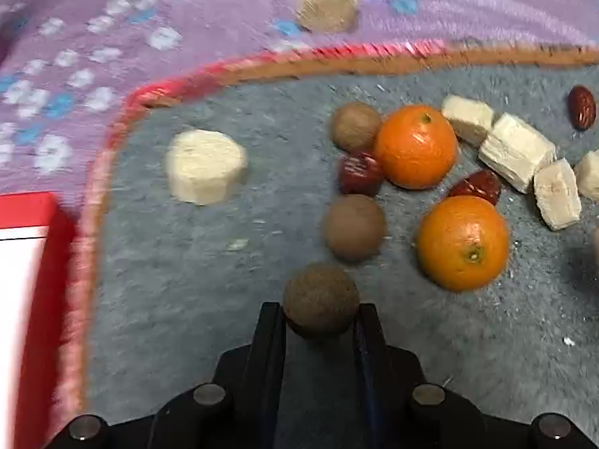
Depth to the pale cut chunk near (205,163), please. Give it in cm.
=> 16.0 centimeters from the camera.
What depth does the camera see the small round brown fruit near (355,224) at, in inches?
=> Its depth is about 5.5 inches.
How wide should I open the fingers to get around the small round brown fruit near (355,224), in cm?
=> Approximately 2.2 centimeters.
